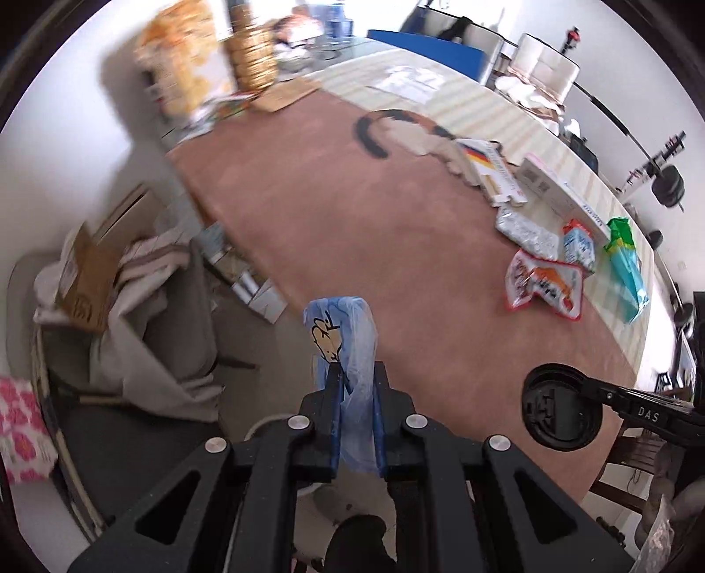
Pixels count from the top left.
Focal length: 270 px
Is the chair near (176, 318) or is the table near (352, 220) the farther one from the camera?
chair

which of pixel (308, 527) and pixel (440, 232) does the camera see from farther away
pixel (308, 527)

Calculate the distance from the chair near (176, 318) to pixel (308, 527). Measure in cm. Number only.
89.1

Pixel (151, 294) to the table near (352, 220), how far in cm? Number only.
48.8

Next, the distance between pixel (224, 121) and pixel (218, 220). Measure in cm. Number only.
24.4

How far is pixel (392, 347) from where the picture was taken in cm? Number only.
27.7

